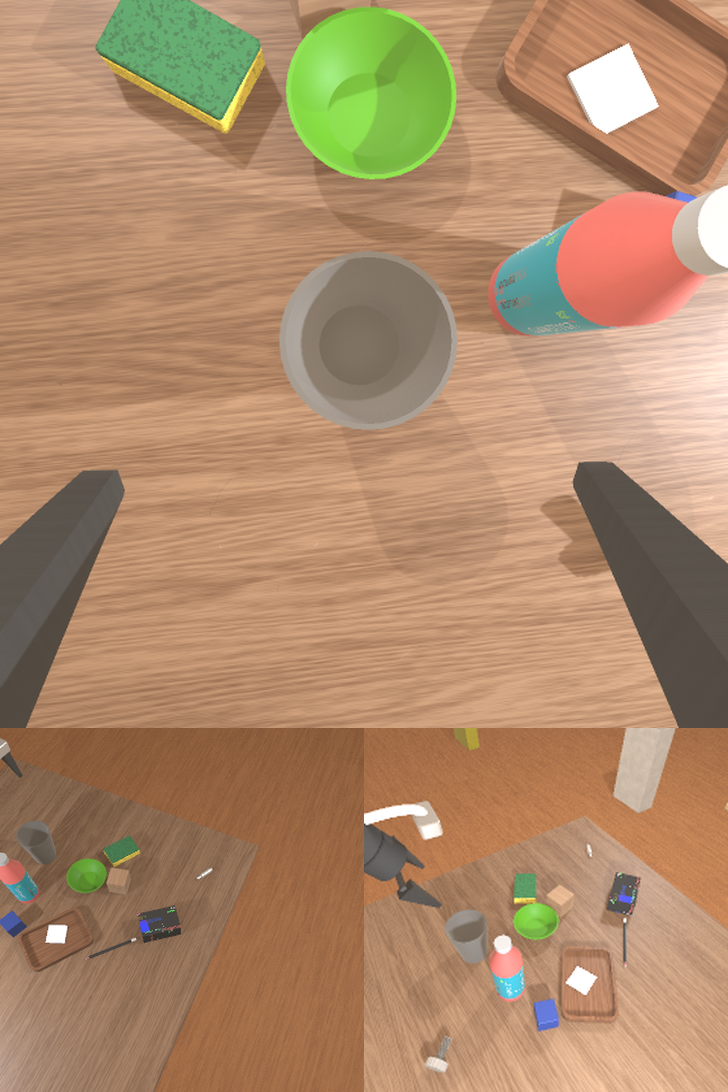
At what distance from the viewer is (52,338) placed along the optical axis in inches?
13.07

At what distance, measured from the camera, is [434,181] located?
346 millimetres

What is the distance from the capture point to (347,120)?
338mm

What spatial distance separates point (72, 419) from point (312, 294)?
20.4 centimetres

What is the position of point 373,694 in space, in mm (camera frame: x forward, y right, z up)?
(349, 7, -239)

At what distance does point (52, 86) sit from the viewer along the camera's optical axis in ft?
1.080

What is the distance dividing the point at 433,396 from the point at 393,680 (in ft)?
0.783

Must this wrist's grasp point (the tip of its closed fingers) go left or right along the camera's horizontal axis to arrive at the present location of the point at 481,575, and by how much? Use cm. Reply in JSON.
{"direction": "right", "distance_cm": 8.9}

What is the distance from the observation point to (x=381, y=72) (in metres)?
0.337

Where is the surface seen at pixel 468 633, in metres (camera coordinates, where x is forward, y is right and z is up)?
(0.353, 0.076, -0.197)

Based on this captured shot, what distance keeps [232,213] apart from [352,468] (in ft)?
0.651

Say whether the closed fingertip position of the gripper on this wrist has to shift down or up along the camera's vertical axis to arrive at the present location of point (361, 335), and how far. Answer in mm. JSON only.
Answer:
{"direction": "up", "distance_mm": 45}

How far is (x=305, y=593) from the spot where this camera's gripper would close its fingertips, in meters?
0.275

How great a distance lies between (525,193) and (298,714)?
1.341ft

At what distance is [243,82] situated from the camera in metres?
0.320

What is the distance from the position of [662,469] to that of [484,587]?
0.158m

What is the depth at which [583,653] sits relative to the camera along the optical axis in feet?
1.176

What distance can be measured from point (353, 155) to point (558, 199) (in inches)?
5.99

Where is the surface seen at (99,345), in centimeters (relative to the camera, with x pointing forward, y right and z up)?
(33.4, -18.3, 1.3)

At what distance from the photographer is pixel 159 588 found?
0.339 metres

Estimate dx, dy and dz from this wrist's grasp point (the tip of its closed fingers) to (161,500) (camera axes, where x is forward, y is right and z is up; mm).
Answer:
(227, -138, -69)

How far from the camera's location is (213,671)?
34.2cm
